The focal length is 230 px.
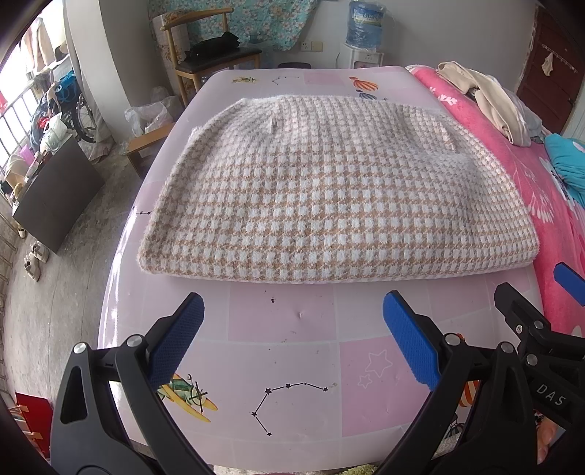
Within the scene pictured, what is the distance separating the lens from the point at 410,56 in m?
1.30

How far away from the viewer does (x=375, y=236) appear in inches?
7.05

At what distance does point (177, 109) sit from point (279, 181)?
1512 millimetres

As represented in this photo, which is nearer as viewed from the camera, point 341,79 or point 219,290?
point 219,290

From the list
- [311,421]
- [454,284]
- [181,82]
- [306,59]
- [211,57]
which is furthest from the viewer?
[306,59]

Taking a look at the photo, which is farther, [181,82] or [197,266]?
[181,82]

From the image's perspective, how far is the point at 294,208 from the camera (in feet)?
0.65

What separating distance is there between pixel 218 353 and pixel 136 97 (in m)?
1.62

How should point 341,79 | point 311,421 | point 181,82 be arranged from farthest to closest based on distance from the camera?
point 181,82
point 341,79
point 311,421

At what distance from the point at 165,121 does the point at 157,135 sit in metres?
0.31

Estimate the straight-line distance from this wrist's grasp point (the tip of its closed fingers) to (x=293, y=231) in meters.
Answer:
0.07

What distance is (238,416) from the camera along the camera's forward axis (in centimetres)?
14.7

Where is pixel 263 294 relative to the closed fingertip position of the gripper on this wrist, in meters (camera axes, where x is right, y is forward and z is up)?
(-0.028, 0.073, -0.022)

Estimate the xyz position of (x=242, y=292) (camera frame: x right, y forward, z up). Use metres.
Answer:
(-0.048, 0.205, -0.056)

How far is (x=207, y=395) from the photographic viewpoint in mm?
155

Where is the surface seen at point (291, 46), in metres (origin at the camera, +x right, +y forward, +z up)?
(-0.020, 1.232, 1.377)

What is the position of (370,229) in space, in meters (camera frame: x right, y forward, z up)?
(0.065, 0.182, 0.003)

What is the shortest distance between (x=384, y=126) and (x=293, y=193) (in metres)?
0.15

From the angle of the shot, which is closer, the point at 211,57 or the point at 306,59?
the point at 211,57

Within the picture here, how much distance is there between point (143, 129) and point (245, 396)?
1541mm

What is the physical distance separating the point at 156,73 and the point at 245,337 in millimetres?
1812

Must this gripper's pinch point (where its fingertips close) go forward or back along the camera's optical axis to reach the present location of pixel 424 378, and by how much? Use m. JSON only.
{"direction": "back", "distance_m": 0.071}

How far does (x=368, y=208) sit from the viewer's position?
0.619ft

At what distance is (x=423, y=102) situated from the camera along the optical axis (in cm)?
38.3

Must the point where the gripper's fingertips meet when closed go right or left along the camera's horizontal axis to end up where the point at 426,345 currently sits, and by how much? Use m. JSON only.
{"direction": "right", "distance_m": 0.049}

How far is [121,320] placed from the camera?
18.4 cm

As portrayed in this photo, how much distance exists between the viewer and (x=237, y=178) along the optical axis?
0.21m
